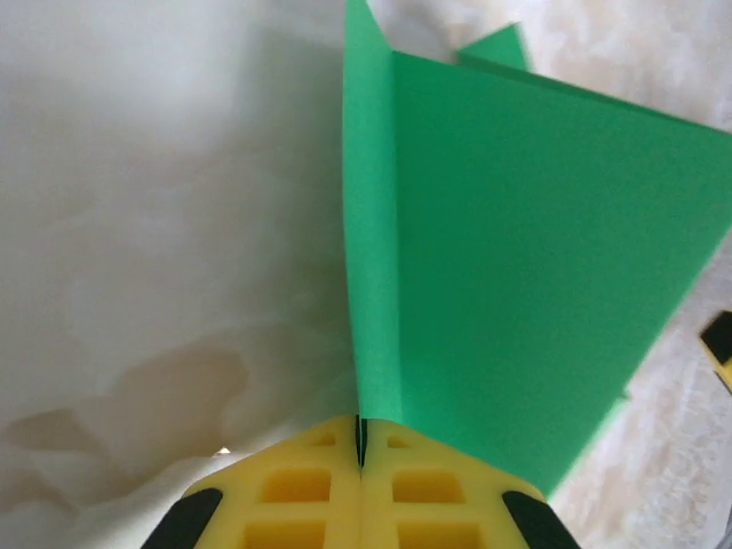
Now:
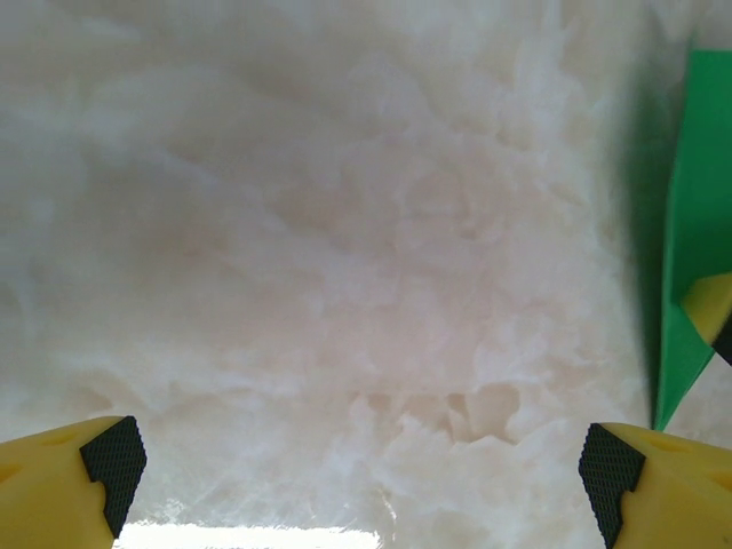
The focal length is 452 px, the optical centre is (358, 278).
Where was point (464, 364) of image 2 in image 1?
[40, 339]
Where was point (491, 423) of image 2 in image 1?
[178, 437]
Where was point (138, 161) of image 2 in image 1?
out of view
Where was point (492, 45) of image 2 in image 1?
out of view
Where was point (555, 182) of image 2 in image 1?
out of view
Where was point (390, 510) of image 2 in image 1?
out of view
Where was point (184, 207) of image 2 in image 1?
out of view
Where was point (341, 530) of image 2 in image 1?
out of view
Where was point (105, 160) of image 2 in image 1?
out of view
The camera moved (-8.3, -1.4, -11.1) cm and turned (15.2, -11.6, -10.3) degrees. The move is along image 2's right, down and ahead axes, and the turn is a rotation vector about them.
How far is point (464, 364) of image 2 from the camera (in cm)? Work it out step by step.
Same point in image 1: (40, 339)
Lens distortion: small
Without the rotation = (40, 339) rotated by (-15.2, 11.6, 10.3) degrees = (133, 405)
Disparity in x = 133 - 464 = -331 px
Pixels from centre = 133 - 358 = -225 px
Depth = (focal length · move right - pixels from centre · move ahead) / disparity = (452 · (-8.3) - (-225) · (-11.1)) / (-331) = (-3751.6 - 2497.5) / (-331) = -6249.1 / (-331) = 18.9 cm
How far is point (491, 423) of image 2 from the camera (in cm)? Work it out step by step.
Same point in image 1: (178, 437)
Lens distortion: small
Without the rotation = (178, 437) rotated by (-15.2, 11.6, 10.3) degrees = (224, 541)
Disparity in x = 224 - 491 = -267 px
Pixels from centre = 224 - 358 = -134 px
Depth = (focal length · move right - pixels from centre · move ahead) / disparity = (452 · (-8.3) - (-134) · (-11.1)) / (-267) = (-3751.6 - 1487.4) / (-267) = -5239 / (-267) = 19.6 cm
